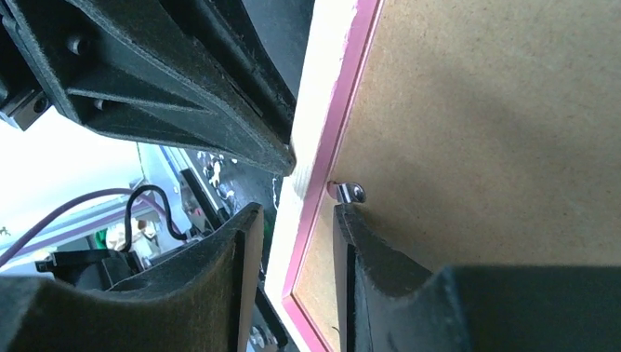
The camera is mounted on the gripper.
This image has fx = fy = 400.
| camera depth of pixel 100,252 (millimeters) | 333 |
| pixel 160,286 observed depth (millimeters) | 73 |
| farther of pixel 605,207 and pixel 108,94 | pixel 108,94 |
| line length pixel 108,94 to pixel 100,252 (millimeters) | 243 |
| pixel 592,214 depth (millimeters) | 86 |
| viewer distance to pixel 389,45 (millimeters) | 117 |
